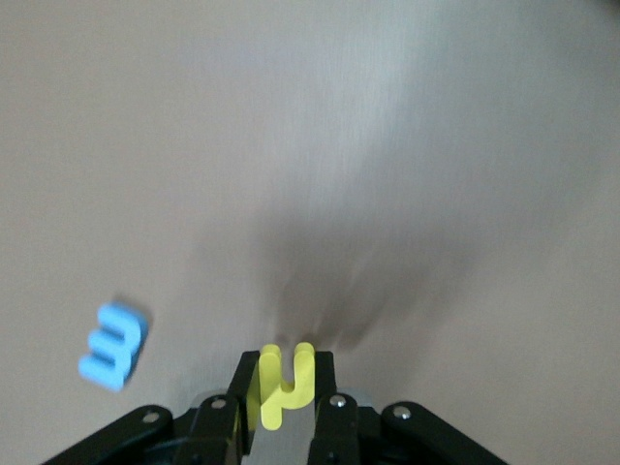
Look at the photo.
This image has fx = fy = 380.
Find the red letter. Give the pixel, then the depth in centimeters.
The camera can't see the red letter from here.
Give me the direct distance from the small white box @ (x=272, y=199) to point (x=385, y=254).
I'd need a view that shows the small white box, and this one doesn't.
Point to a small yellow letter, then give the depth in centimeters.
(x=284, y=386), 14.6 cm
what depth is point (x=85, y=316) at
About 18.7 cm.
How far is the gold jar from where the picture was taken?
I can't answer that: there isn't a gold jar in the photo.
